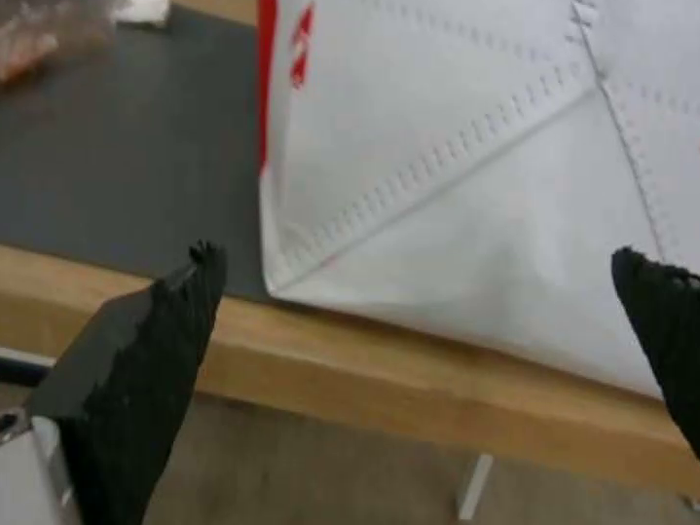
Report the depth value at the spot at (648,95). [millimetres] 151 millimetres
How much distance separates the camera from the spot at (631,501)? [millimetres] 1240 millimetres
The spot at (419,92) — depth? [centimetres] 16.5 centimetres
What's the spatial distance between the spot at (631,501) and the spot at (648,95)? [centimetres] 138.9 centimetres
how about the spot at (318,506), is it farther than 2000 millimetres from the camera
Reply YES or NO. NO
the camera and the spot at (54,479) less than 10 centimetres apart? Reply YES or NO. YES
